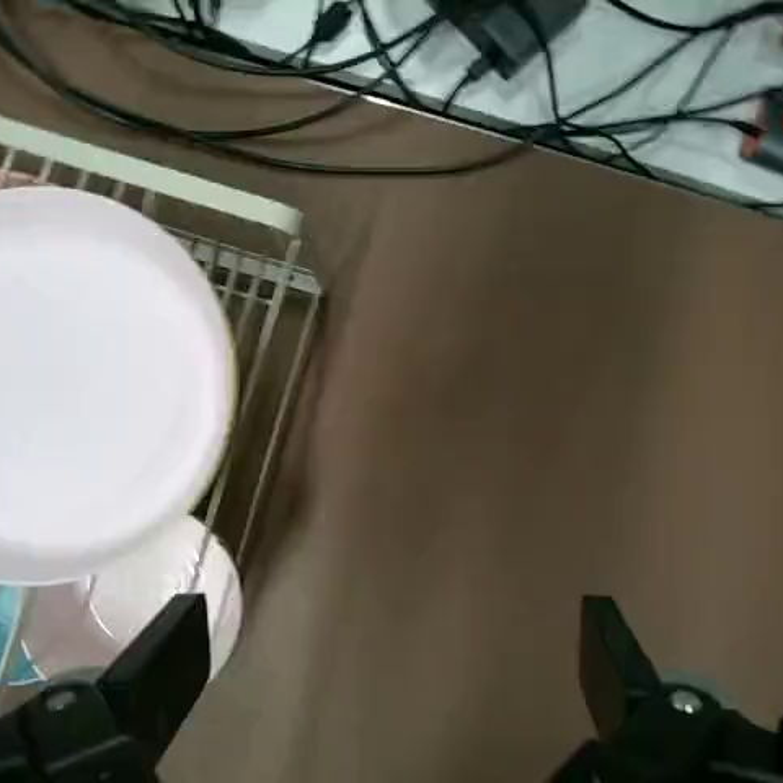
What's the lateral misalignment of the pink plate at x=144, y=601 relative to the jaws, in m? left by 0.173
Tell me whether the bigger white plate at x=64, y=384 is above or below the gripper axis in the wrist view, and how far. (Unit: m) up by 0.040
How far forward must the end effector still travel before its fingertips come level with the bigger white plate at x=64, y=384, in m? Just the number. 0.146
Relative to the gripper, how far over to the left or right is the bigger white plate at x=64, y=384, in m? left by 0.169
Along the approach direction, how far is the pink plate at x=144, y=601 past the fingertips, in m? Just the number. 0.218
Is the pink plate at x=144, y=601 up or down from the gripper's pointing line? down
